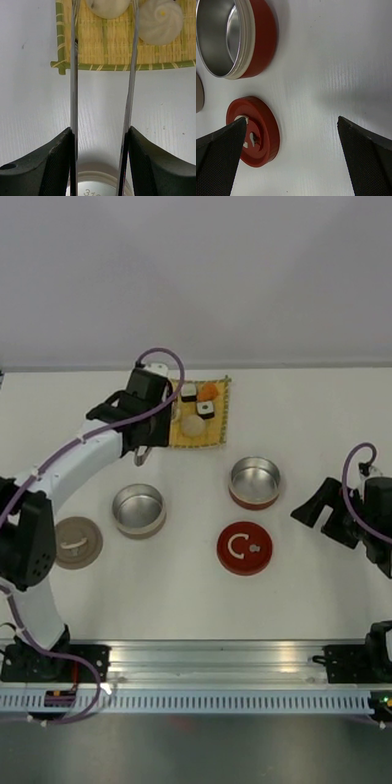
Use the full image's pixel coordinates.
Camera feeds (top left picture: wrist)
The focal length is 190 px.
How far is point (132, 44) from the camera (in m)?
0.251
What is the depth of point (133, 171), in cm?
11.9
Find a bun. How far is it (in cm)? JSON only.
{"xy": [107, 1], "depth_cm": 22.4}
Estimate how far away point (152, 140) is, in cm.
27.4
